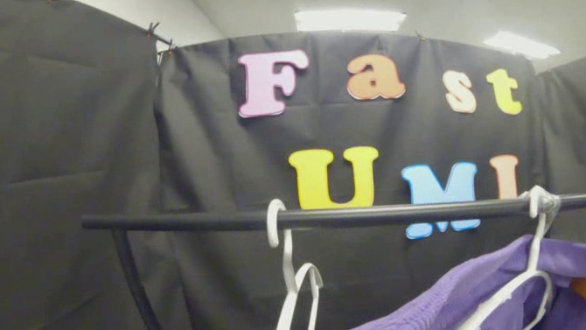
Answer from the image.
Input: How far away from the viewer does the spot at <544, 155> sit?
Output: The depth at the spot at <544, 155> is 103.7 cm.
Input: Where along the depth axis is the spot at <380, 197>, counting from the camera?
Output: From where the picture was taken, the spot at <380, 197> is about 110.6 cm away.
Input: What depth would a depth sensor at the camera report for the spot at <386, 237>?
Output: The photo places the spot at <386, 237> at a depth of 103.0 cm.
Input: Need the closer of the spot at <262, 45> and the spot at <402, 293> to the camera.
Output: Comparing the spot at <262, 45> and the spot at <402, 293>, the smaller distance from the camera belongs to the spot at <402, 293>.
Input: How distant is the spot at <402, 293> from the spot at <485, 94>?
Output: The vector from the spot at <485, 94> to the spot at <402, 293> has a length of 116.6 cm.
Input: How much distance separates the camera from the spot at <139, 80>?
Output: Looking through the camera, the spot at <139, 80> is about 99.1 cm away.
